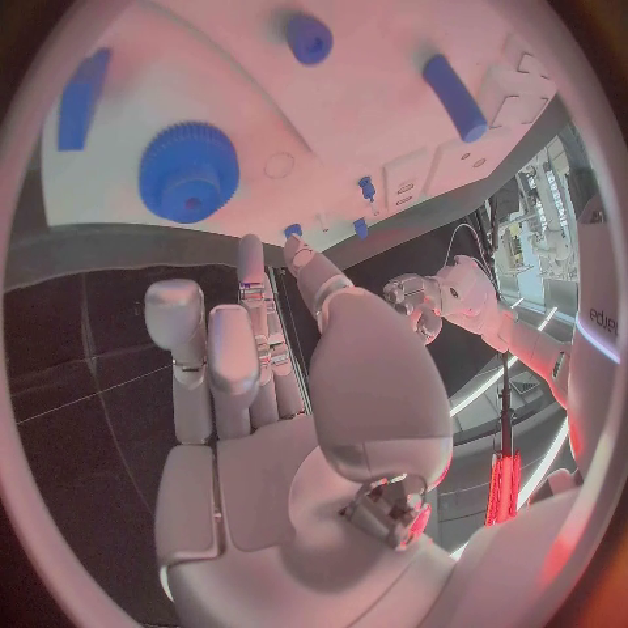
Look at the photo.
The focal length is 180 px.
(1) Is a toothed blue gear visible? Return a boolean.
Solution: true
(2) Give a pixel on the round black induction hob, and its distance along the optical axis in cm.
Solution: not in this picture
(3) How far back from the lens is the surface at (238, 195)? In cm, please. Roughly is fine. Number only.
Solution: 13
